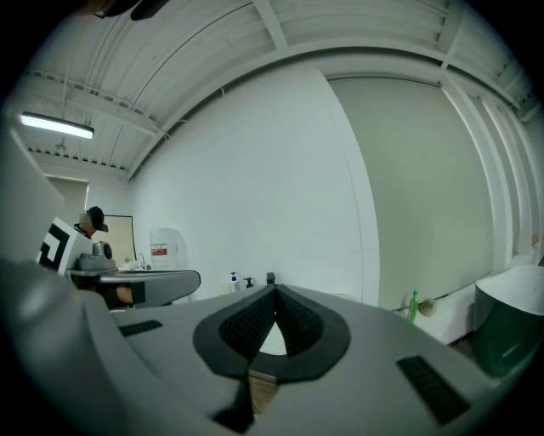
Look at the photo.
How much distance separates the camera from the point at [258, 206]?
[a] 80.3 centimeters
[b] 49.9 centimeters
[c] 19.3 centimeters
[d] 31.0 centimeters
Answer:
[a] 80.3 centimeters
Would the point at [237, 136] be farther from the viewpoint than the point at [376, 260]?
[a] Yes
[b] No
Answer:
[a] Yes
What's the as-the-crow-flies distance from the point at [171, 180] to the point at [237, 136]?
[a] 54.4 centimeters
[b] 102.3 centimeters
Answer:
[b] 102.3 centimeters
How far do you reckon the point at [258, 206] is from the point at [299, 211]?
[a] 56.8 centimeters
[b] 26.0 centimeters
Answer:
[b] 26.0 centimeters
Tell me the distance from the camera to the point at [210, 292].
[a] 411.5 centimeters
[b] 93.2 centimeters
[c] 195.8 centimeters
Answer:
[b] 93.2 centimeters
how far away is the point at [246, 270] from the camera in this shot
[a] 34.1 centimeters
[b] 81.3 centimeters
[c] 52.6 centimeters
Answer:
[b] 81.3 centimeters
